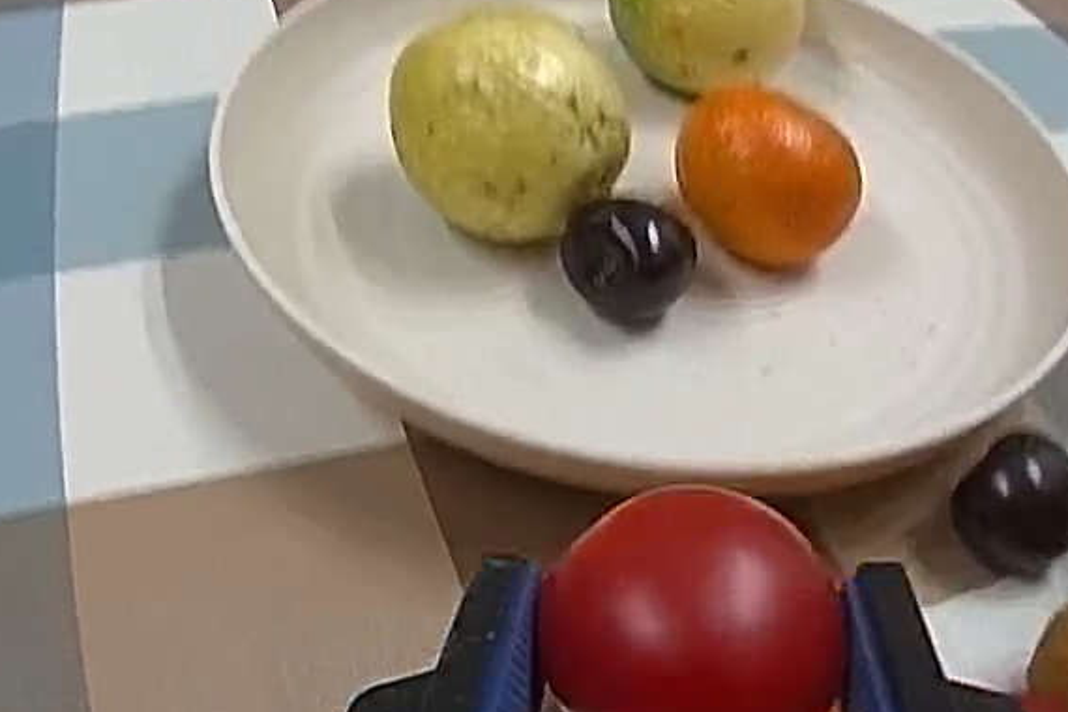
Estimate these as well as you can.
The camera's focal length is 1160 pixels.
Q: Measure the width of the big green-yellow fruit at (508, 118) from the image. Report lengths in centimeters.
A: roughly 5.3 cm
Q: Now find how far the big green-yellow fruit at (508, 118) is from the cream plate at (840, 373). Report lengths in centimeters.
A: roughly 9.6 cm
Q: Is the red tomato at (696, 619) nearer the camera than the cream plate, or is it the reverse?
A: the red tomato
